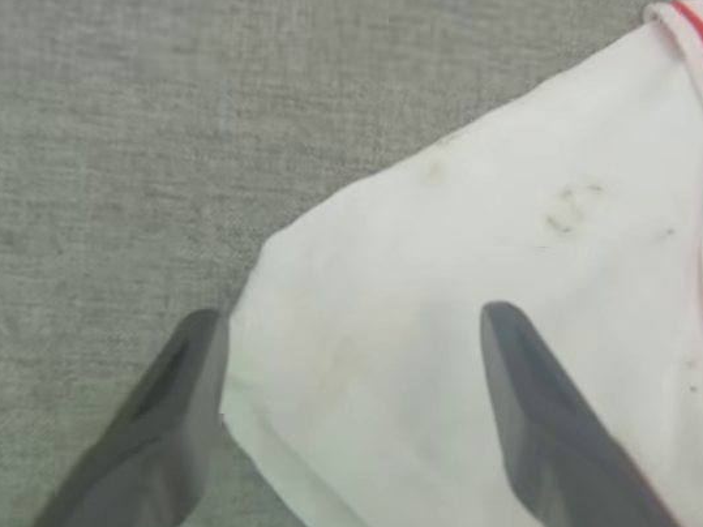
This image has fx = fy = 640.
<question>Which of the spot at pixel (385, 165) and the spot at pixel (201, 420) is at the greater distance from the camera?</question>
<answer>The spot at pixel (385, 165).</answer>
<question>What's the range from the camera to the spot at pixel (209, 1)?</question>
<answer>13.4 cm.</answer>
<question>How far does the spot at pixel (305, 159) sit from the spot at pixel (209, 1)?</question>
<answer>3.8 cm.</answer>
<question>distance from camera to the spot at pixel (305, 159)?</question>
<answer>13.4 cm.</answer>
<question>In this picture, how far from the camera is the spot at pixel (416, 231)?</question>
<answer>13.0 cm.</answer>
<question>Depth of the spot at pixel (247, 52) from the viewer?</question>
<answer>13.4 cm.</answer>
